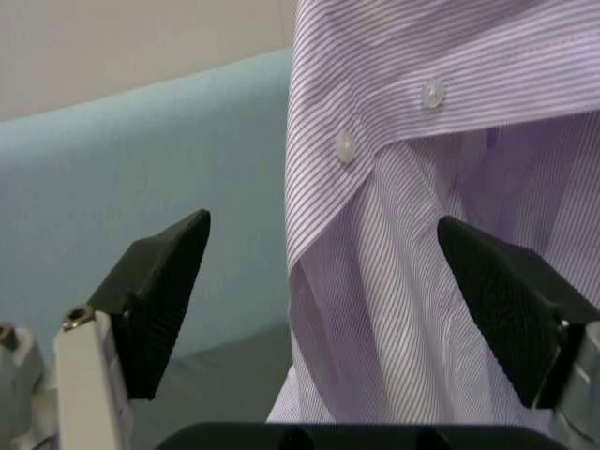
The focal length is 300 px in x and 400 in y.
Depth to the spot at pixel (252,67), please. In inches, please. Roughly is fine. 19 in
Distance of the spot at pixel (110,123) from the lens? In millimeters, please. 469 mm
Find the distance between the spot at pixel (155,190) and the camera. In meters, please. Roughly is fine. 0.51 m
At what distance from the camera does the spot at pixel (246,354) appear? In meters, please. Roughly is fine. 0.62 m
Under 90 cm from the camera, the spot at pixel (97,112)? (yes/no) yes
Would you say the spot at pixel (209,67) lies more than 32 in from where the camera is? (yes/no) no
